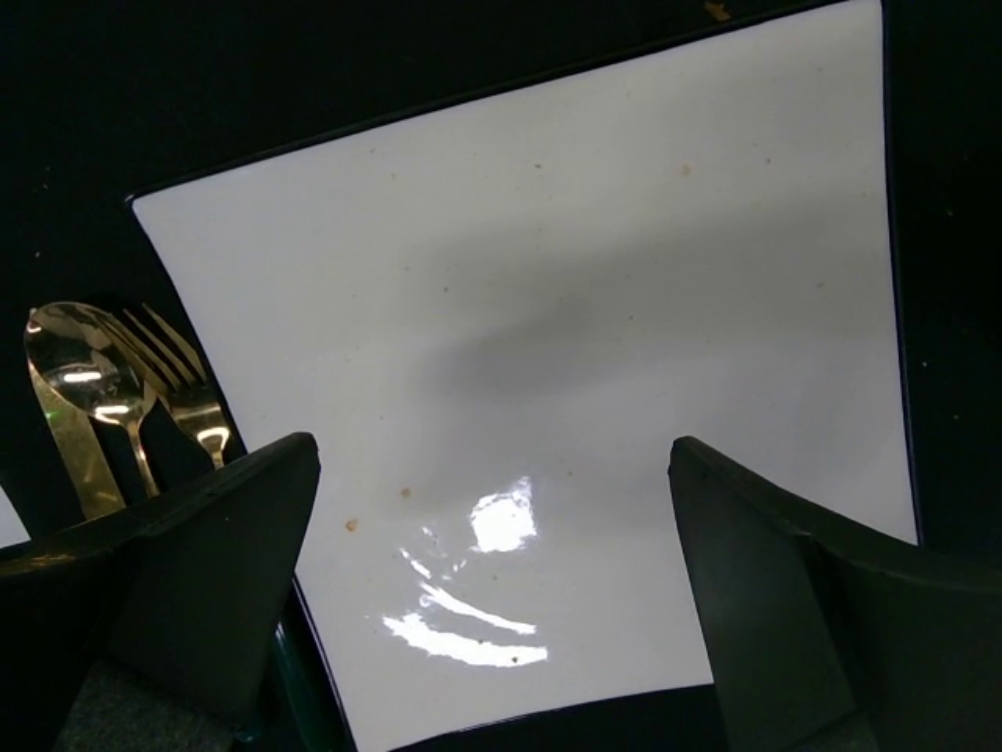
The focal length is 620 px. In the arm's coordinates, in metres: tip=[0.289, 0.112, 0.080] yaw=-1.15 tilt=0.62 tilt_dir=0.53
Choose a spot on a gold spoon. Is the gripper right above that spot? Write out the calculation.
Gold spoon: pixel (71, 351)
Going straight down, the gripper lands at: (511, 388)
Error right in the picture ≈ -0.139 m
Error up in the picture ≈ 0.014 m
Picture right, in the arm's axes = (cos(yaw), sin(yaw)) = (cos(-1.15), sin(-1.15)) = (0.408, -0.913)
Picture up, in the arm's axes = (-sin(yaw), cos(yaw)) = (0.913, 0.408)
Move = error right * picture right + error up * picture up = -0.139 * (0.408, -0.913) + 0.014 * (0.913, 0.408) = (-0.044, 0.133) m
Target = tip + move = (0.289, 0.112) + (-0.044, 0.133) = (0.245, 0.245) m
Length of the move = sqrt((-0.044)^2 + 0.133^2) = 0.140 m
Lined up (within 0.02 m)? 0.140 >= 0.02, so no
